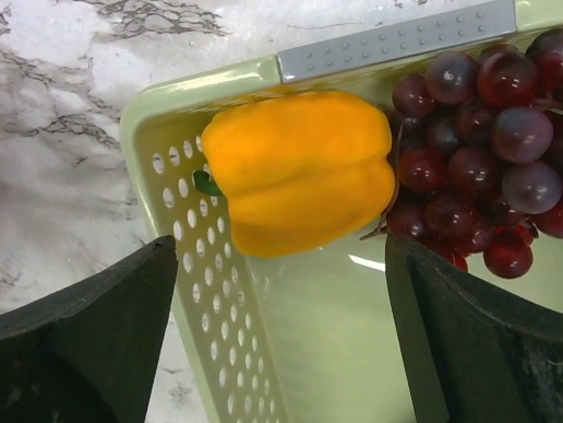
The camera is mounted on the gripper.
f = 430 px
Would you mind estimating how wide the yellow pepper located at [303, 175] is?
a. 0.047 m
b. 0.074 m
b. 0.074 m
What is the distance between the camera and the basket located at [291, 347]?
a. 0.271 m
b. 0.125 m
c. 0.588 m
a. 0.271 m
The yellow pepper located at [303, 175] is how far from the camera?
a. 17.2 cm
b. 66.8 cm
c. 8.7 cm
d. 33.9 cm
a. 17.2 cm
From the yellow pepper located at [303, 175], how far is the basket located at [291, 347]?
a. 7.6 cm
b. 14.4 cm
b. 14.4 cm
